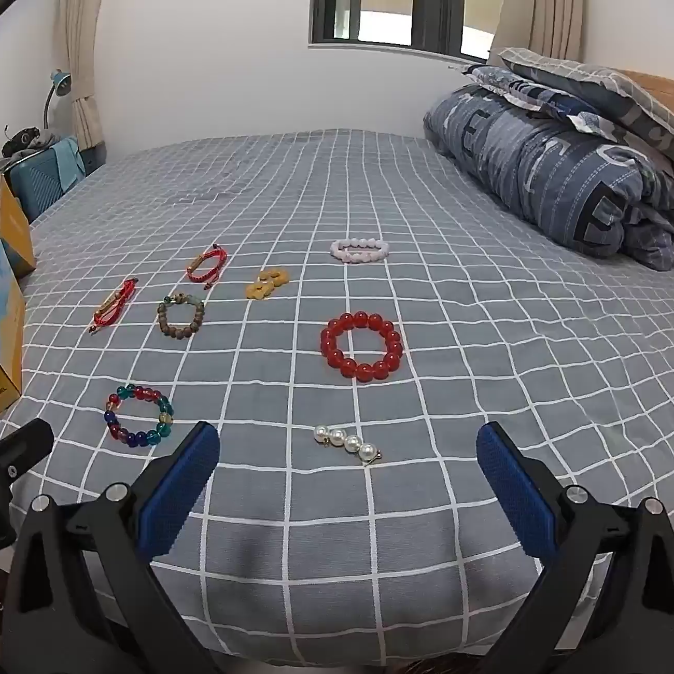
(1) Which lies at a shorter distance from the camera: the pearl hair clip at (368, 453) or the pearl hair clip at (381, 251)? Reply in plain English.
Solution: The pearl hair clip at (368, 453) is nearer the lens.
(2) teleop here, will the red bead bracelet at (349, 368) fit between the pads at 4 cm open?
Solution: no
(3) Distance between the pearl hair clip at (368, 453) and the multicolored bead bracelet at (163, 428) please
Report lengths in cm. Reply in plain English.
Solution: They're about 14.5 cm apart.
